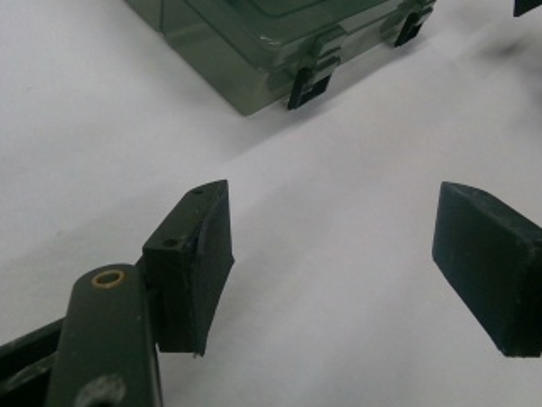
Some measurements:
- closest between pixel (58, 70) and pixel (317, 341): pixel (317, 341)
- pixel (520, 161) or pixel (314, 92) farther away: pixel (520, 161)
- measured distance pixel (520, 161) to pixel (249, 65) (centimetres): 20
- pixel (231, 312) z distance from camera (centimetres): 14
